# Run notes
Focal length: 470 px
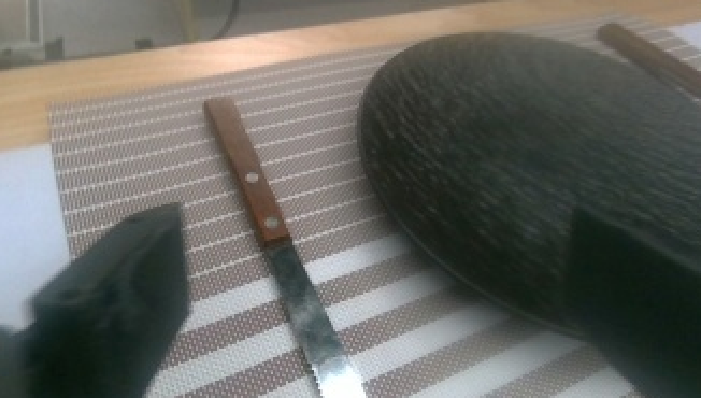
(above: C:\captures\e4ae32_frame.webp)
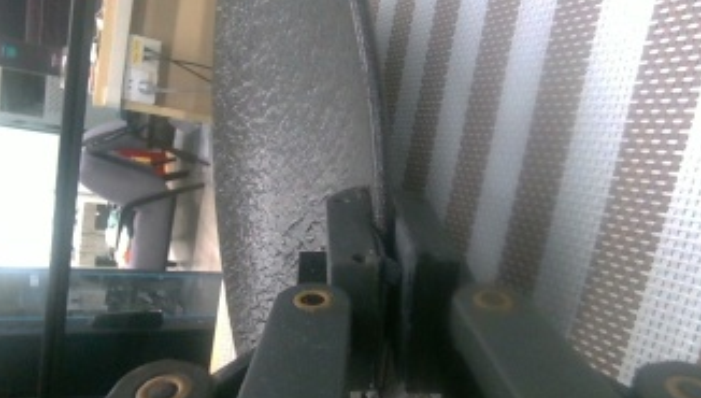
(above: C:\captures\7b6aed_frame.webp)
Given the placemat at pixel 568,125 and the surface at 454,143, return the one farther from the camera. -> The surface at 454,143.
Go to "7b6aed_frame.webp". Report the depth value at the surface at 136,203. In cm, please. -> 296.5cm.
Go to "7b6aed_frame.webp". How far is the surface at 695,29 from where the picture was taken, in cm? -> 8.9cm.
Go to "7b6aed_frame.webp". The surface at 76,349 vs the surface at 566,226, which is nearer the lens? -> The surface at 566,226.
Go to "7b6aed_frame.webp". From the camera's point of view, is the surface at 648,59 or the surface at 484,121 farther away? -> The surface at 484,121.
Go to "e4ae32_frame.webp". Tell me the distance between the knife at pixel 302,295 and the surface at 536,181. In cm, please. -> 13.7cm.
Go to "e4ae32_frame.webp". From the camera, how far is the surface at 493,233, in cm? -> 21.4cm.
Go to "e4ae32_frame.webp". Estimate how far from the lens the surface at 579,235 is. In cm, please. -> 9.6cm.
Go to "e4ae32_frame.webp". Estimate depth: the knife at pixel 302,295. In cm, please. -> 19.0cm.
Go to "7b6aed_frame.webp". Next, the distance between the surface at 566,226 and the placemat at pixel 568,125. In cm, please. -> 2.3cm.
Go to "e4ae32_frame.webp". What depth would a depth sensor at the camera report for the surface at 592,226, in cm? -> 9.3cm.
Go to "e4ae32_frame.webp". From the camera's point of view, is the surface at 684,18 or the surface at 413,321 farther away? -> The surface at 684,18.
